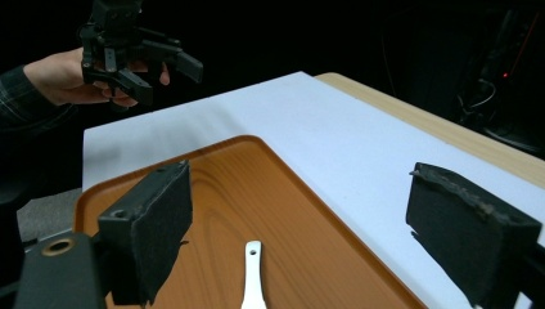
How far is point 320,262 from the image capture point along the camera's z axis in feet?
0.90

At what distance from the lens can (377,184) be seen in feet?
1.17

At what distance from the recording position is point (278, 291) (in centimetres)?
25.4

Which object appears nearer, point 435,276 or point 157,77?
point 435,276

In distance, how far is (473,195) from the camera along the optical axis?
73 millimetres

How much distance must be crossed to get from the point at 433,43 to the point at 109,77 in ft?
4.73

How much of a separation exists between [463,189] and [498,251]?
0.02 meters

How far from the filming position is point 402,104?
542mm

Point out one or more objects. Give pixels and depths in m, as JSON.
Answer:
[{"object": "spoon", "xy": [252, 283], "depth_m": 0.249}]

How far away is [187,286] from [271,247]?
0.295 feet

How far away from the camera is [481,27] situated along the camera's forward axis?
1.18m

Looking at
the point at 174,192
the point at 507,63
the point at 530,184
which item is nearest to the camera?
the point at 174,192

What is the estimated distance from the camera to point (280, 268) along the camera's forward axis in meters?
0.27

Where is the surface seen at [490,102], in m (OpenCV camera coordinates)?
(1.144, -0.272, 1.452)

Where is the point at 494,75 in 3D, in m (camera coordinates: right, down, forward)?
(1.154, -0.410, 1.439)

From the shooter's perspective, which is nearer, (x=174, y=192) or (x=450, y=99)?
(x=174, y=192)

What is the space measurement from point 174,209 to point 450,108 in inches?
63.68

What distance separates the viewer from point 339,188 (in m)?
0.36
